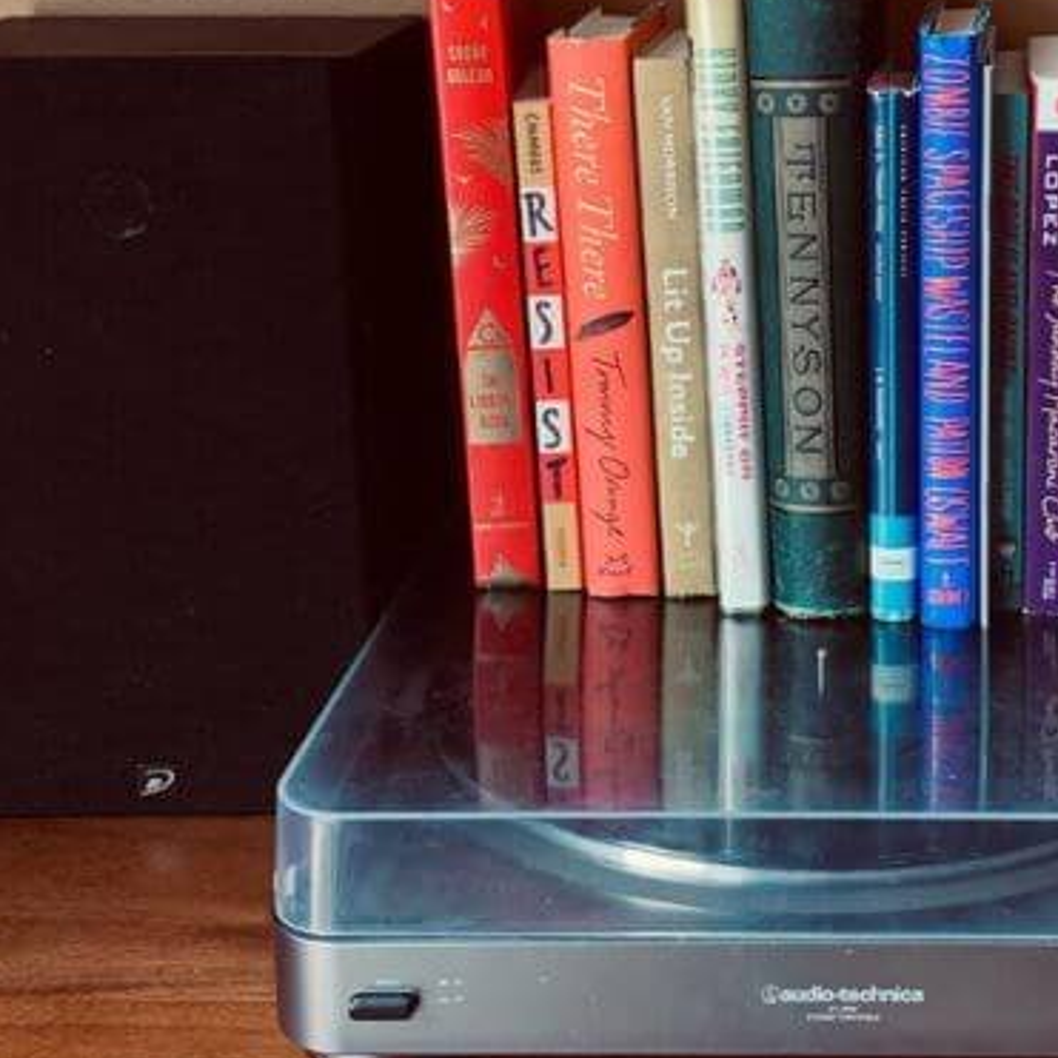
The clear plastic lid at <842, 779> lies at roughly 3.8 feet from the camera.
The maximum extent of the blue book at <953, 315> is roughly 0.7 feet.
Measured end to end, the orange book at <605, 298> is approximately 0.7 feet.
